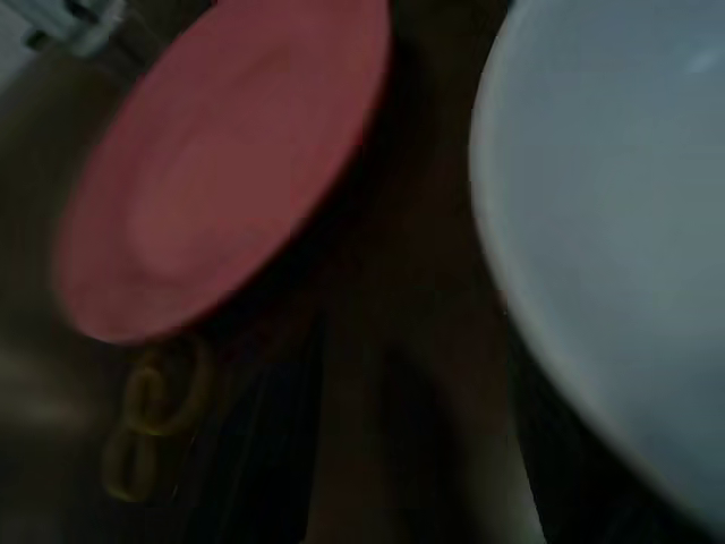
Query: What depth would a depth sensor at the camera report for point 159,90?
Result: 28.0 cm
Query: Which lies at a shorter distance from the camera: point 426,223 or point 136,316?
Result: point 426,223
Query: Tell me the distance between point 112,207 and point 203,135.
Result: 6.5 cm
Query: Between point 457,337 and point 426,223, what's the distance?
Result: 4.1 cm
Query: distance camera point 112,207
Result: 25.2 cm
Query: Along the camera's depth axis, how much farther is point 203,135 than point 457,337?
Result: 12.3 cm
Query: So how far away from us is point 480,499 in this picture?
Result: 10.0 cm
